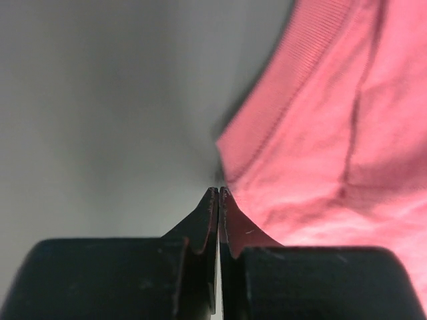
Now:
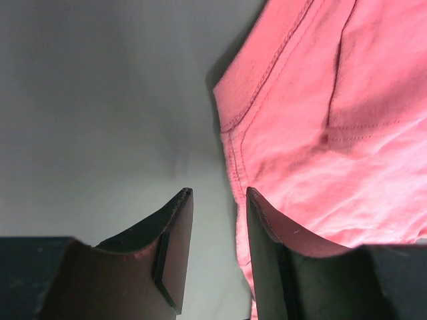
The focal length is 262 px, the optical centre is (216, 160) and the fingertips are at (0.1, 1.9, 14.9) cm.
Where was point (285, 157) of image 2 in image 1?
[297, 207]
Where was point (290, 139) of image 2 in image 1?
[302, 191]
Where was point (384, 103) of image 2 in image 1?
[412, 163]
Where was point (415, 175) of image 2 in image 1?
out of view
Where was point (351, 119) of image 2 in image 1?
[371, 177]
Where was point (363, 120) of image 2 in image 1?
[385, 180]
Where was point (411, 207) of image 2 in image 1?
out of view
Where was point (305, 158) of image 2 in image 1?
[320, 211]
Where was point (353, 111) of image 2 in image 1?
[374, 169]
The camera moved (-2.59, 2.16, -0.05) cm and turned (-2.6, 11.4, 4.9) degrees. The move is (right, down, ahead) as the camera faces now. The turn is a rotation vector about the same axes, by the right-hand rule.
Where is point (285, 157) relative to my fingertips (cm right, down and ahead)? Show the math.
Match in image 1: (297, 207)
Lens distortion: small
Corrected for the turn = (297, 207) rotated by (2.6, -11.4, -4.9) degrees = (245, 189)
Shift in x = 245 - 285 = -40 px
Pixels from centre = 245 - 216 = 29 px
Depth = (focal length * move right - pixels from centre * move ahead) / shift = (262 * (-2.59) - 29 * (-0.05)) / (-40) = (-678.58 - (-1.45)) / (-40) = -677.13 / (-40) = 16.9 cm
Right of the camera = (x - centre x) * depth / focal length = (285 - 216) * 16.9 / 262 = 4.5 cm
Down from the camera = (y - centre y) * depth / focal length = (157 - 160) * 16.9 / 262 = -0.2 cm
From the fingertips = (right, down, depth) - fingertips = (4.5, -0.2, 16.9) - (0.1, 1.9, 14.9) = (4.4, -2.1, 2.0) cm
Between the fingers? no
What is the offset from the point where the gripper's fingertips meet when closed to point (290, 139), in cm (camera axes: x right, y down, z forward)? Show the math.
Match in image 1: (302, 191)
Lens distortion: small
Corrected for the turn = (302, 191) rotated by (2.6, -11.4, -4.9) degrees = (249, 173)
Shift in x = 249 - 290 = -41 px
Pixels from centre = 249 - 216 = 33 px
Depth = (focal length * move right - pixels from centre * move ahead) / shift = (262 * (-2.59) - 33 * (-0.05)) / (-41) = (-678.58 - (-1.65)) / (-41) = -676.93 / (-41) = 16.5 cm
Right of the camera = (x - centre x) * depth / focal length = (290 - 216) * 16.5 / 262 = 4.7 cm
Down from the camera = (y - centre y) * depth / focal length = (139 - 160) * 16.5 / 262 = -1.3 cm
From the fingertips = (right, down, depth) - fingertips = (4.7, -1.3, 16.5) - (0.1, 1.9, 14.9) = (4.6, -3.2, 1.6) cm
Between the fingers? no
